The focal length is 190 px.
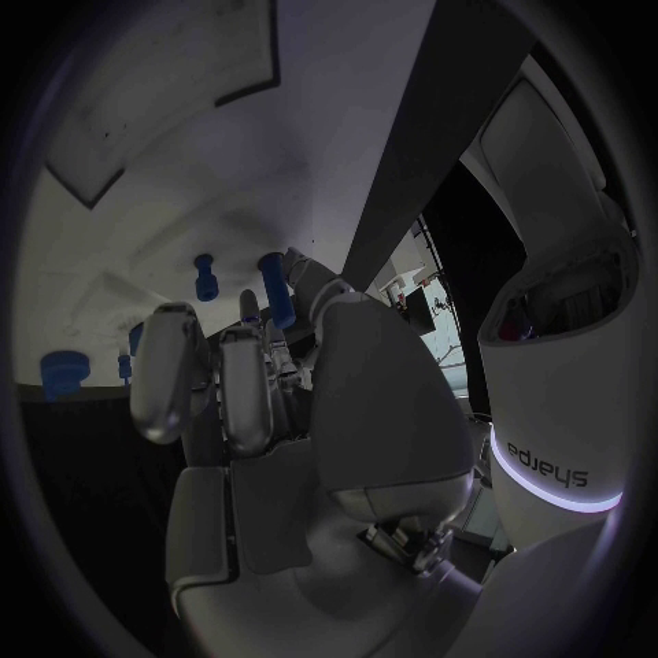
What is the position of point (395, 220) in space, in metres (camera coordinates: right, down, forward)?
(0.080, -0.096, 0.184)

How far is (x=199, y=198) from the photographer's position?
0.066 meters

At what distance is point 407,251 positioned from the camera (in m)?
1.526

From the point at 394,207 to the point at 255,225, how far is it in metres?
0.134

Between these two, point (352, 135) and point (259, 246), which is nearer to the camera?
point (352, 135)

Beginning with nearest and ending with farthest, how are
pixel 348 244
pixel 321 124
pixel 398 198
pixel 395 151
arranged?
pixel 321 124
pixel 395 151
pixel 398 198
pixel 348 244

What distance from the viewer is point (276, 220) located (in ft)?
0.336

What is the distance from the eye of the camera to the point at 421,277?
2436 millimetres

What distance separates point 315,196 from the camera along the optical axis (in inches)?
4.17

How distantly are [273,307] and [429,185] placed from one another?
0.174m

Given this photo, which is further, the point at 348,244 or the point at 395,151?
the point at 348,244

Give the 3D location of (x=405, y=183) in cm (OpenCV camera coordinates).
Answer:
(6.9, -9.9, 13.0)

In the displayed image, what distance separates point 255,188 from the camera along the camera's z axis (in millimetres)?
77

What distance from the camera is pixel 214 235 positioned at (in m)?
0.086

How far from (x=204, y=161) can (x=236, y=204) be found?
0.025 metres

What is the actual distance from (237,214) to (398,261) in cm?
159.5

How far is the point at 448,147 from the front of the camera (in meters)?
0.102

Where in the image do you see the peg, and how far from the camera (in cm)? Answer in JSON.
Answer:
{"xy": [274, 287], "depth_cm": 12.5}
